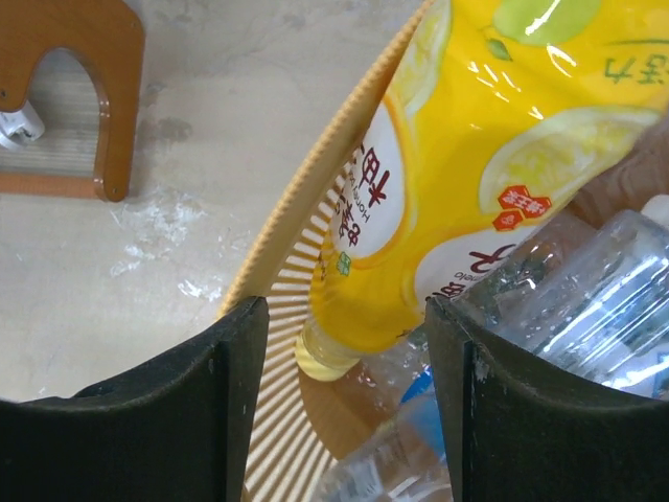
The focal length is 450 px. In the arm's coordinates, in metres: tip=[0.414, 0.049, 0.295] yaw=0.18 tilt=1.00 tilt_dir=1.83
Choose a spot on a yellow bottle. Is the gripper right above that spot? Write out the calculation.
Yellow bottle: at (534, 83)
Spot straight below the gripper: (384, 302)
Offset right in the image ≈ 0.050 m
Offset up in the image ≈ 0.051 m
Image right, in the arm's axes = (cos(yaw), sin(yaw)) = (cos(0.18), sin(0.18)) = (0.984, 0.179)
Image up, in the arm's axes = (-sin(yaw), cos(yaw)) = (-0.179, 0.984)
Move = offset right × image right + offset up × image up = 0.050 × (0.984, 0.179) + 0.051 × (-0.179, 0.984) = (0.040, 0.059) m
Goal = tip + move = (0.414, 0.049) + (0.040, 0.059) = (0.454, 0.108) m
Distance to move = √(0.040² + 0.059²) = 0.071 m
Lined up (within 0.02 m)? 0.071 ≥ 0.02, so no
